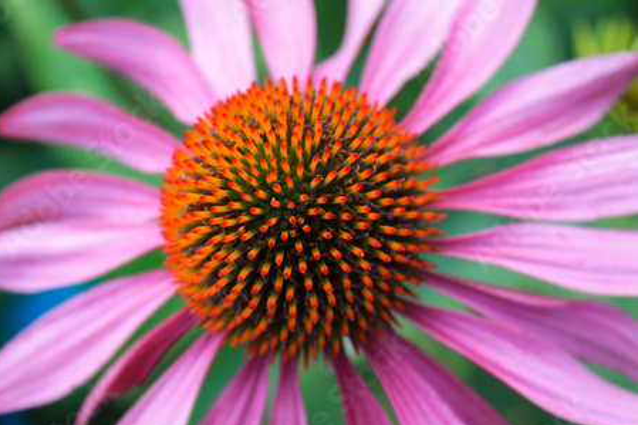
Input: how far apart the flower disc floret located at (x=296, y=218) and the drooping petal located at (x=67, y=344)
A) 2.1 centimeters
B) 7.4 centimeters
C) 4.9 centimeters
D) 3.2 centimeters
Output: D) 3.2 centimeters
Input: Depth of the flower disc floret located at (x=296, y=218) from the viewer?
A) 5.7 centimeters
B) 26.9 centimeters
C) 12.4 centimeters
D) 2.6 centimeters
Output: C) 12.4 centimeters
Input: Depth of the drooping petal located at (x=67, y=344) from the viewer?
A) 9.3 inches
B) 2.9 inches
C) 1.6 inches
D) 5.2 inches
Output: D) 5.2 inches
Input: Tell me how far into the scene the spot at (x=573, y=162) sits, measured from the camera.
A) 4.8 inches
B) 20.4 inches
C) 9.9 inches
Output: A) 4.8 inches
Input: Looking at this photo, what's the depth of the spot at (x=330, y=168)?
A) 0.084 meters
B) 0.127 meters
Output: B) 0.127 meters
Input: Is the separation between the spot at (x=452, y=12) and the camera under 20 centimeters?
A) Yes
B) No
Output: A) Yes
